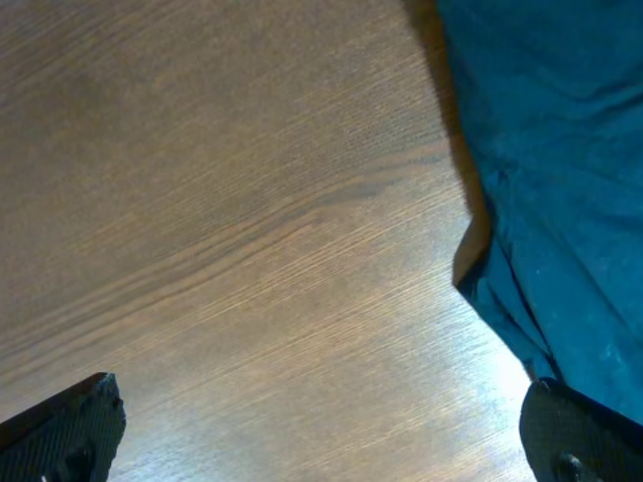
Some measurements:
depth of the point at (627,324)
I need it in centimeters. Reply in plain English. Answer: In camera coordinates, the point at (627,324) has a depth of 30.6 centimetres.
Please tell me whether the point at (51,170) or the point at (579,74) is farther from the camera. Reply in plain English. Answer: Comparing how far the point at (51,170) and the point at (579,74) are from the camera, the farther is the point at (51,170).
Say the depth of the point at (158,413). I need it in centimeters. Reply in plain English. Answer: The camera is separated from the point at (158,413) by 34.9 centimetres.
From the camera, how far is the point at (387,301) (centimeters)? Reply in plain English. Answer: The depth of the point at (387,301) is 32.8 centimetres.
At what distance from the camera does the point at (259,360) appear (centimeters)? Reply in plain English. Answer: In this image, the depth of the point at (259,360) is roughly 33.9 centimetres.
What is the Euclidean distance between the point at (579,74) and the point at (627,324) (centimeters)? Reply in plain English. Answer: Going straight from the point at (579,74) to the point at (627,324) covers 17.8 centimetres.
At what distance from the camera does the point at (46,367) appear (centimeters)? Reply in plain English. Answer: As far as I can tell, the point at (46,367) is 34.2 centimetres from the camera.
